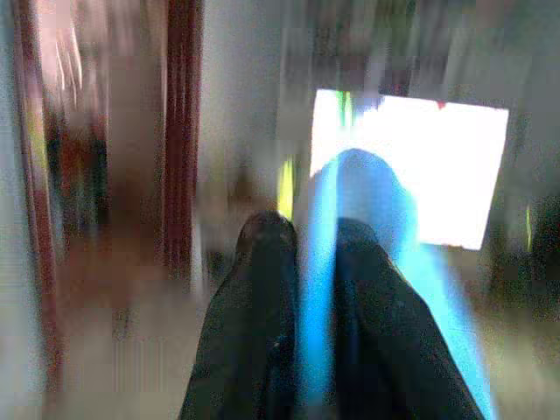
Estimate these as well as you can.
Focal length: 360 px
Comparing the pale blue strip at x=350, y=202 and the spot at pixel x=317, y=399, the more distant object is the pale blue strip at x=350, y=202.
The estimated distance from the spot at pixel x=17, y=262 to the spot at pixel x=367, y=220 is 1166 mm.
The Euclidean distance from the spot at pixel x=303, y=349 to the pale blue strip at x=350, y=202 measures 42 mm.
